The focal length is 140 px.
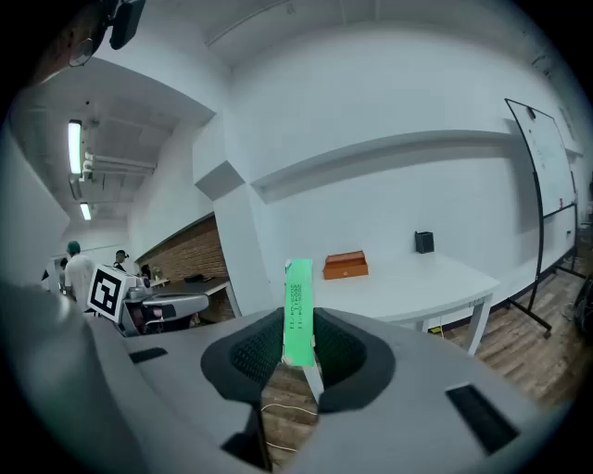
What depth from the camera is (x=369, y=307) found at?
1.638ft

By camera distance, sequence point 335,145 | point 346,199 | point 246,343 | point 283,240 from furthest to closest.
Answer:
point 283,240
point 346,199
point 335,145
point 246,343

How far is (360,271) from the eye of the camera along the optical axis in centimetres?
76.6

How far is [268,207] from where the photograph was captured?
1250 mm

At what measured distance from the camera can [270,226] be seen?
1.247 meters

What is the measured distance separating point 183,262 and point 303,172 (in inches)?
96.82

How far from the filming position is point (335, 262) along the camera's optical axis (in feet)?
3.189

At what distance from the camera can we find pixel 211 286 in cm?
143.7

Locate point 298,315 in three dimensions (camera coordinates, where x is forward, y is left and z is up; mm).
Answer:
(92, -1, -56)

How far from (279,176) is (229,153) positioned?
44.2 cm

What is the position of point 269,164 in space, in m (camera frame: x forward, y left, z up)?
(1.006, 0.217, 0.569)

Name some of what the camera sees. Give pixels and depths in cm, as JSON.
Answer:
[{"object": "box", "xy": [298, 310], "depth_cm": 9.3}]

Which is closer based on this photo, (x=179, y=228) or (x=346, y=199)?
(x=346, y=199)

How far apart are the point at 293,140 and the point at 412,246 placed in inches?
47.67

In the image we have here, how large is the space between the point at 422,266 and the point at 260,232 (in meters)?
1.153

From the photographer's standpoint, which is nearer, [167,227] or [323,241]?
[323,241]

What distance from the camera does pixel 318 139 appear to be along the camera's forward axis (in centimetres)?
86.3

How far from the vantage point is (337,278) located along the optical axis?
2.670ft
